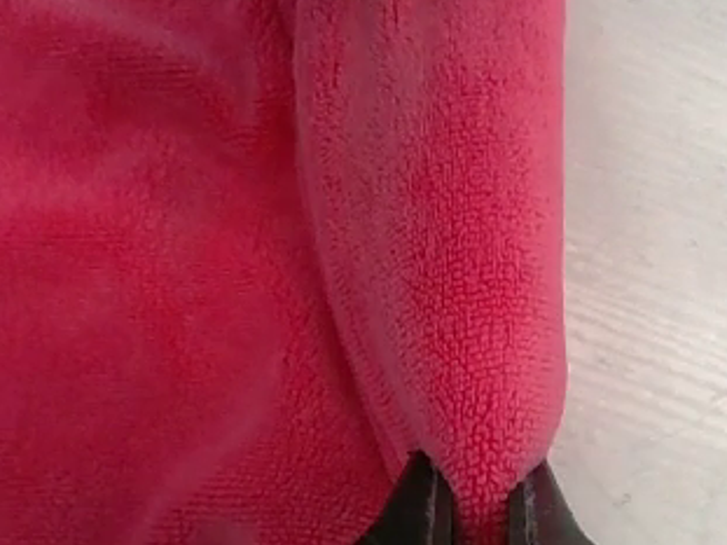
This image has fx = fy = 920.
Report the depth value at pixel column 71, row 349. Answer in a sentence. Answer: Pixel column 71, row 349 has a depth from the camera of 0.193 metres.
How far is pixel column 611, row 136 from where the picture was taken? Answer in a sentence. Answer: The range from the camera to pixel column 611, row 136 is 0.205 metres.
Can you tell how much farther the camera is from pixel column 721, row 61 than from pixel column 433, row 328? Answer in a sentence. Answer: The offset in depth of pixel column 721, row 61 relative to pixel column 433, row 328 is 0.059 metres.
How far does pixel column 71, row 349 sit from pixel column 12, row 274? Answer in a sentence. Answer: The direct distance between pixel column 12, row 274 and pixel column 71, row 349 works out to 0.019 metres.
